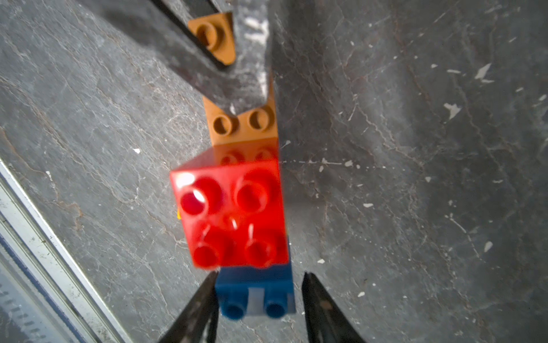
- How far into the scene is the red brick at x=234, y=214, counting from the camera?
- 5.7 cm
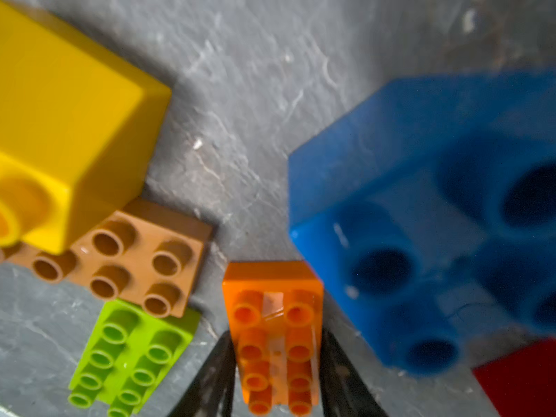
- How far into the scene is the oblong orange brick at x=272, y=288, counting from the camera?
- 7.3 cm
